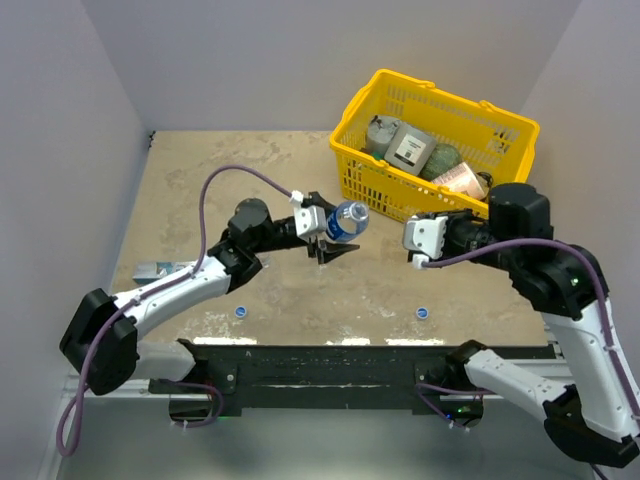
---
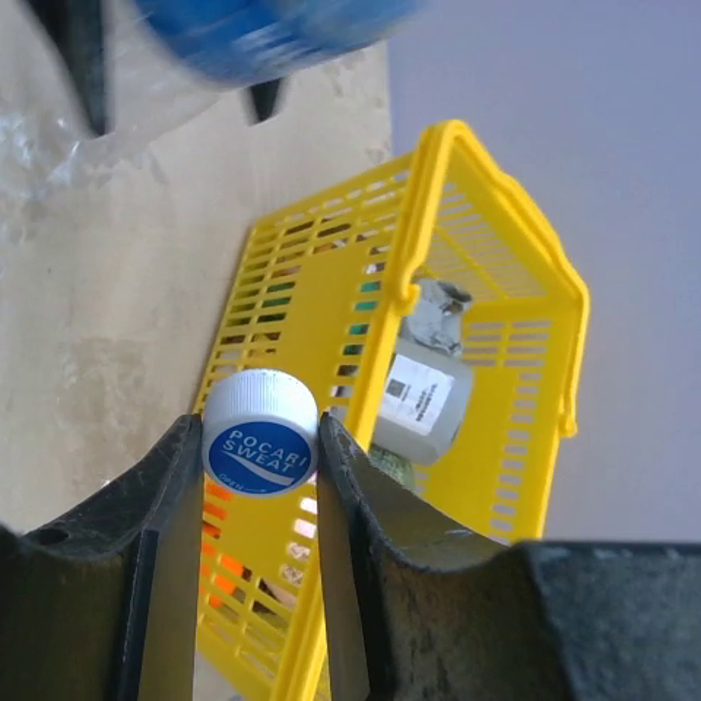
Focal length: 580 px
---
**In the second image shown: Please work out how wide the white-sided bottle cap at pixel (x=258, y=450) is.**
Approximately 0.03m.

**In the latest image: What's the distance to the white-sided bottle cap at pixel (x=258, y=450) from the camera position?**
Approximately 0.13m.

